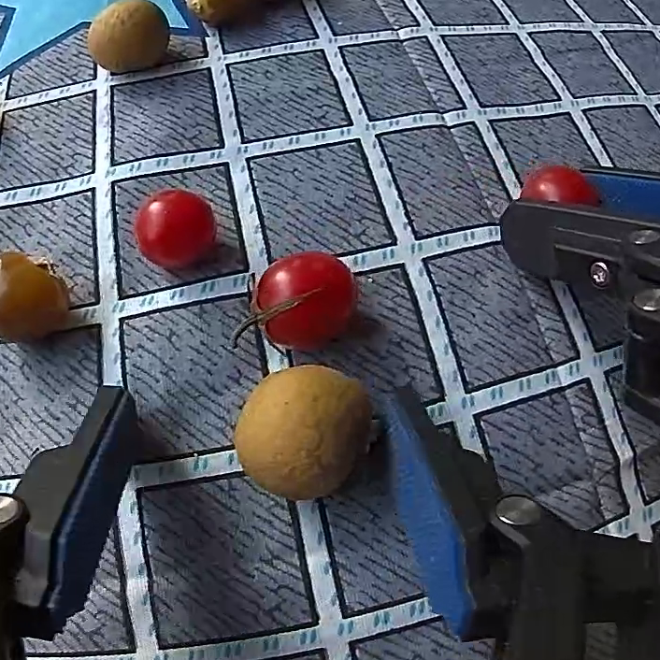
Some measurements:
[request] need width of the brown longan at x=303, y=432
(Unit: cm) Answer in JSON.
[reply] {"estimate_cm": 2.6}
